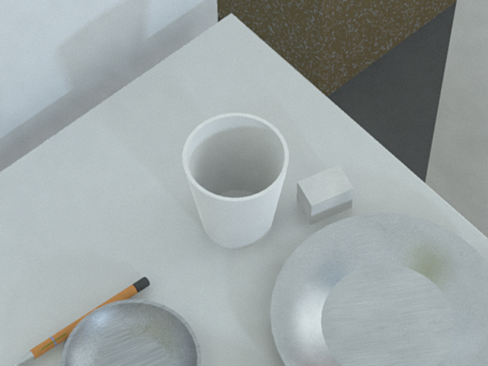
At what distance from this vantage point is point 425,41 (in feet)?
8.060

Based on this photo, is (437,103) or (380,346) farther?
(437,103)

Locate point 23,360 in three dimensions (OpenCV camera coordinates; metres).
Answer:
(-0.169, 0.136, 1.110)

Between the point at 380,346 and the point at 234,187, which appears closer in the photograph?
the point at 380,346

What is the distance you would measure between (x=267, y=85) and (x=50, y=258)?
246 millimetres

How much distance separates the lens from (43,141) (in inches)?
50.80

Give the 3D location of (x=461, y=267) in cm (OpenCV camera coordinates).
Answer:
(17.1, 6.6, 114.2)

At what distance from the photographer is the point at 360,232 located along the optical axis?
1159mm

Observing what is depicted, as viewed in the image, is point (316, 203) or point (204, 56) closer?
point (316, 203)

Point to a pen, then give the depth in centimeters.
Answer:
(69, 328), 112.3 centimeters

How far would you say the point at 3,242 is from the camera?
117.4 cm

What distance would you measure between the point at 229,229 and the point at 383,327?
142mm

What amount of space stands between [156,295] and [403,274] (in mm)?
196

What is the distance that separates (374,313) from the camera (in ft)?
3.712

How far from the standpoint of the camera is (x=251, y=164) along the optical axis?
3.829 ft

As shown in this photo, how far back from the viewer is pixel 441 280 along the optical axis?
1144 mm

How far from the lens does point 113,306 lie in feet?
3.671

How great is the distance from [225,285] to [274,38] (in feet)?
4.127
